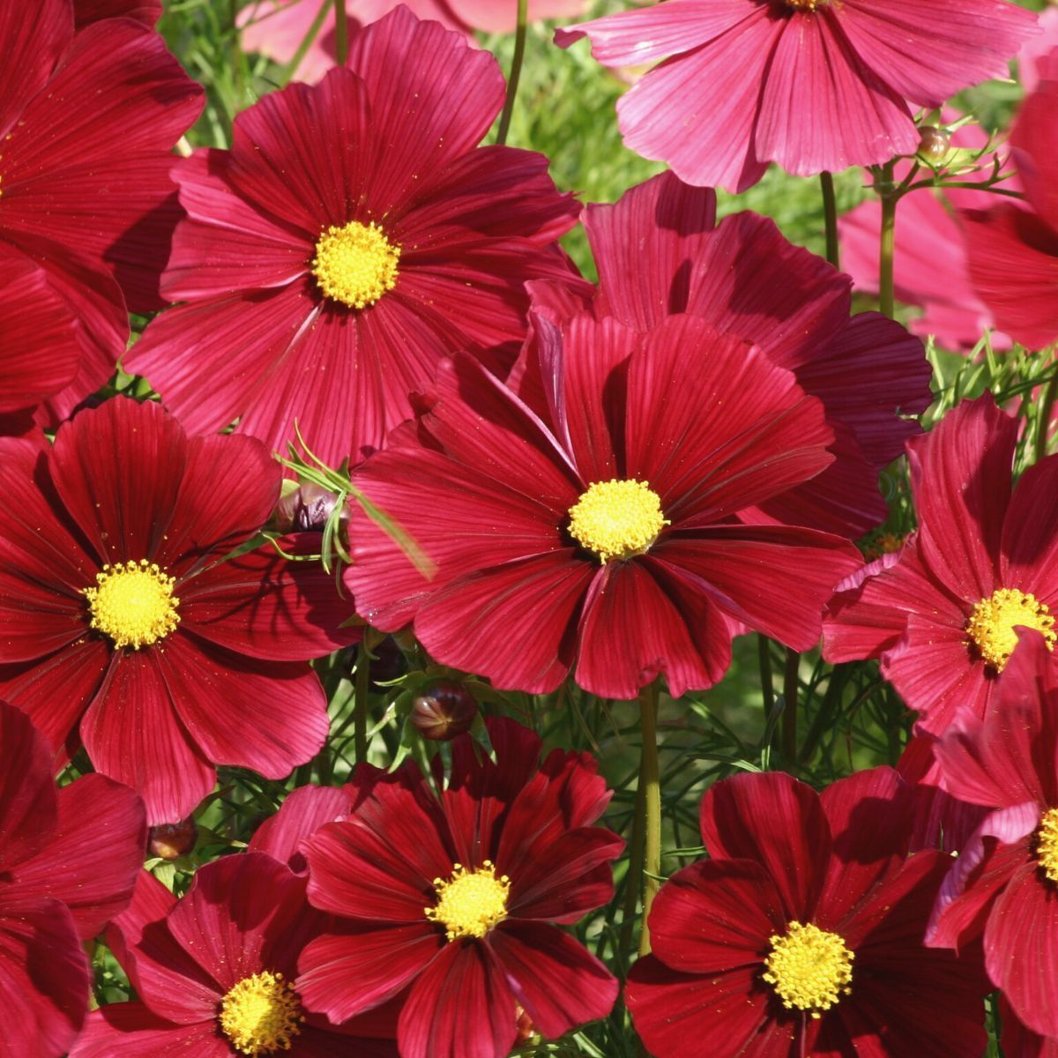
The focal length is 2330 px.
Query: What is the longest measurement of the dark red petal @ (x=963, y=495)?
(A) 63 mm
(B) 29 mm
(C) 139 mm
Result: B
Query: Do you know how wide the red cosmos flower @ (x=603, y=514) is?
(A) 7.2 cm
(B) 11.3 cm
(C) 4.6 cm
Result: A
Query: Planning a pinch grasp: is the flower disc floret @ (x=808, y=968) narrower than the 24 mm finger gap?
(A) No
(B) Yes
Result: B
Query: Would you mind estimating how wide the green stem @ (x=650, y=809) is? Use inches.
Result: 0.1 in
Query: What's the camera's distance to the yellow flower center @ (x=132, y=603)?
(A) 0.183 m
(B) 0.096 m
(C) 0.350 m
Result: C
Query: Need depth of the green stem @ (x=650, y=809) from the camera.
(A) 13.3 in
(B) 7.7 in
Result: A
